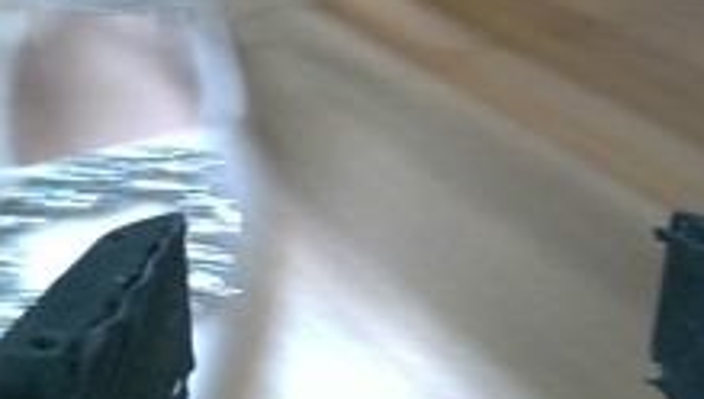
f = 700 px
Q: Estimate depth: the spot at pixel (641, 40). Use m. Tell me briefly.
A: Looks like 0.252 m.
Q: Estimate depth: the spot at pixel (470, 78). Use m. Tell me briefly.
A: Looks like 0.243 m.
Q: Estimate depth: the spot at pixel (692, 33). Use m. Tell me briefly.
A: Looks like 0.252 m.
Q: Estimate depth: the spot at pixel (419, 217). Use m. Tell me briefly.
A: Looks like 0.208 m.
Q: Estimate depth: the spot at pixel (670, 4). Use m. Tell me briefly.
A: Looks like 0.266 m.
Q: Estimate depth: the spot at pixel (101, 49). Use m. Tell me briefly.
A: Looks like 0.211 m.
Q: The spot at pixel (358, 133) — depth in m? Tell me briefly.
A: Its depth is about 0.237 m.
